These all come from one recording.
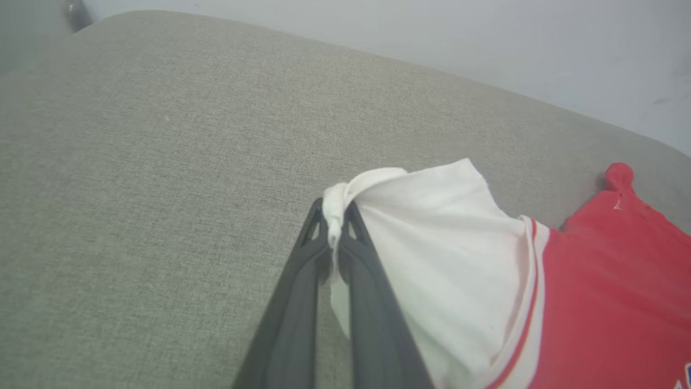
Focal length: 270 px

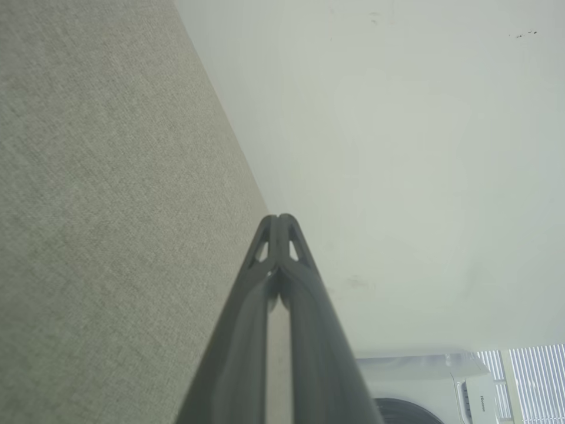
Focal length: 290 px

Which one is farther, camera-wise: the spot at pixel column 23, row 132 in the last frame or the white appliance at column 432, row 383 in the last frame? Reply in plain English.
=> The white appliance at column 432, row 383 in the last frame is the more distant one.
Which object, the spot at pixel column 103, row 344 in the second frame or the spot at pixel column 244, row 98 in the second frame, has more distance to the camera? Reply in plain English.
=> My answer is the spot at pixel column 244, row 98 in the second frame.
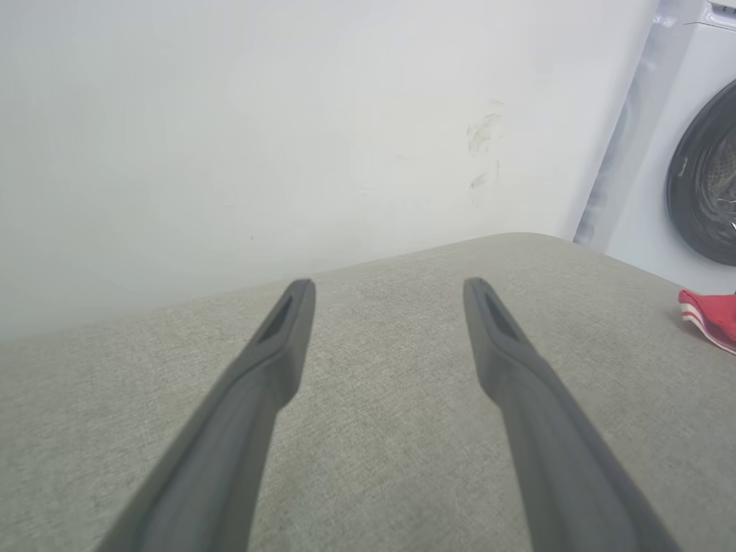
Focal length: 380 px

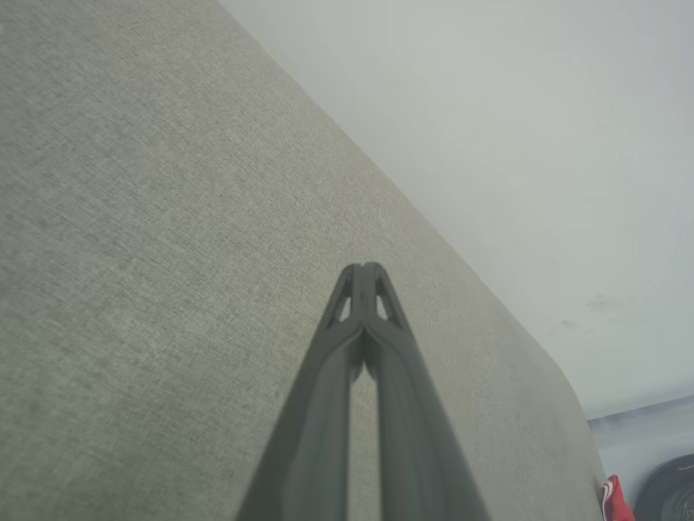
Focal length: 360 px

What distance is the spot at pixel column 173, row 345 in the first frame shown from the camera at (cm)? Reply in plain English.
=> It's 13 cm away.
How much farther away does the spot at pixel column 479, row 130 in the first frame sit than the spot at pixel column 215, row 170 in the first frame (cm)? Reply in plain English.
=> The spot at pixel column 479, row 130 in the first frame sits 11 cm further back.
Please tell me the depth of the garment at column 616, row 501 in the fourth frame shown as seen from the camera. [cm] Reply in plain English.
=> Looks like 44 cm.
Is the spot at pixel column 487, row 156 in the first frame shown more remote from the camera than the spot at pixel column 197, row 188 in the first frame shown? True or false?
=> True
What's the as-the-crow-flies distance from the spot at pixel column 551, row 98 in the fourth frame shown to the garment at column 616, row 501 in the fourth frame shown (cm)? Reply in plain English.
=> About 60 cm.
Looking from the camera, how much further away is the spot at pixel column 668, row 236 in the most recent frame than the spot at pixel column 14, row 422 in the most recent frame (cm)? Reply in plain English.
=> By about 52 cm.
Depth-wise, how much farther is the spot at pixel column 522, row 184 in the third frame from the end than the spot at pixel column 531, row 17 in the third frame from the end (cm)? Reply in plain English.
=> I'd say 20 cm.
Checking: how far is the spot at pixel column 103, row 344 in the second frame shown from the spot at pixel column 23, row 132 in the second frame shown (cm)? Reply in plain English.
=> 12 cm
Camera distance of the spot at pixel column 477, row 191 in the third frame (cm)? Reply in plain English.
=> 71 cm.
